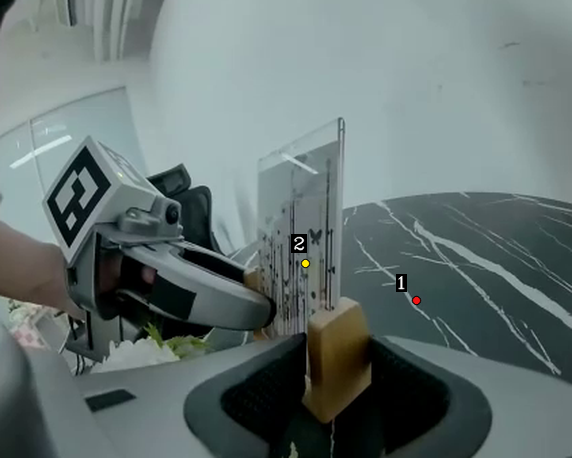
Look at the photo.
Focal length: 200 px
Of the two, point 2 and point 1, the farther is point 1.
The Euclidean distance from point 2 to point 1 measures 126 mm.
